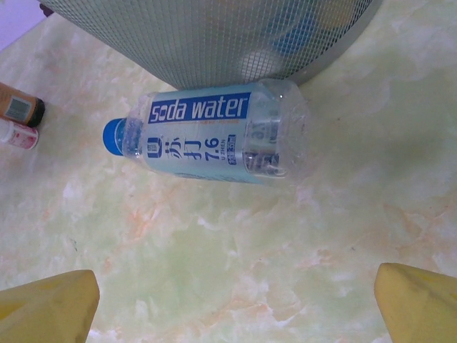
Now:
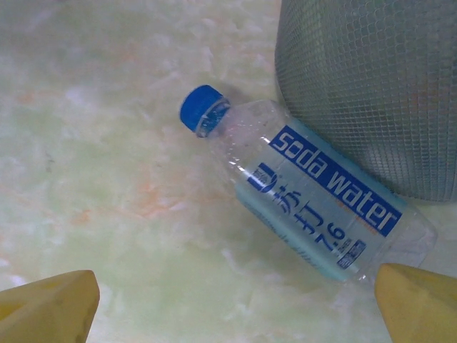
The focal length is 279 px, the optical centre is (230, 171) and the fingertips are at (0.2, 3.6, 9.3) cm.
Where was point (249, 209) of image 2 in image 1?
[188, 177]
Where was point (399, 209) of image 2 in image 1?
[248, 90]
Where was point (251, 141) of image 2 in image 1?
[138, 130]
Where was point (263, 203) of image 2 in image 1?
[166, 163]
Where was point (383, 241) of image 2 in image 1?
[246, 122]
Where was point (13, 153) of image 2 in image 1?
[55, 254]
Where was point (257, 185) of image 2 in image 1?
[154, 155]
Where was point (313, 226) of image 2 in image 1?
[197, 151]
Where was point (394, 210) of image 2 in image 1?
[243, 94]
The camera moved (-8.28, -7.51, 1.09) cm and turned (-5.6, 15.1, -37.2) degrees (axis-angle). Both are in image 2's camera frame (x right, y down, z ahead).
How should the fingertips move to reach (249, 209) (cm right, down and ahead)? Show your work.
Match in image 1: (188, 177)
Lens distortion: small
With the camera's turn undone = (188, 177) rotated by (5.6, -15.1, 37.2) degrees = (127, 97)
Disparity in x = 127 - 249 = -122 px
Pixels from centre = 127 - 230 = -103 px
Depth = (focal length × move right - pixels from centre × move ahead) / disparity = (279 × (-8.28) - (-103) × 1.09) / (-122) = (-2310.12 - (-112.27)) / (-122) = -2197.85 / (-122) = 18.0 cm
Right of the camera = (x - centre x) × depth / focal length = (249 - 230) × 18.0 / 279 = 1.2 cm
Down from the camera = (y - centre y) × depth / focal length = (209 - 171) × 18.0 / 279 = 2.5 cm
Offset = (right, down, depth) - fingertips = (1.2, 2.5, 18.0) - (0.2, 3.6, 9.3) = (1.0, -1.1, 8.7) cm
If I closed now, would that point be between the fingertips? no
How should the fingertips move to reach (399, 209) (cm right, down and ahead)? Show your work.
Match in image 1: (248, 90)
Lens distortion: small
With the camera's turn undone = (248, 90) rotated by (5.6, -15.1, 37.2) degrees = (234, 67)
Disparity in x = 234 - 399 = -165 px
Pixels from centre = 234 - 230 = 4 px
Depth = (focal length × move right - pixels from centre × move ahead) / disparity = (279 × (-8.28) - 4 × 1.09) / (-165) = (-2310.12 - 4.36) / (-165) = -2314.48 / (-165) = 14.0 cm
Right of the camera = (x - centre x) × depth / focal length = (399 - 230) × 14.0 / 279 = 8.5 cm
Down from the camera = (y - centre y) × depth / focal length = (209 - 171) × 14.0 / 279 = 1.9 cm
Offset = (right, down, depth) - fingertips = (8.5, 1.9, 14.0) - (0.2, 3.6, 9.3) = (8.3, -1.7, 4.7) cm
If I closed now, would that point be between the fingertips? no
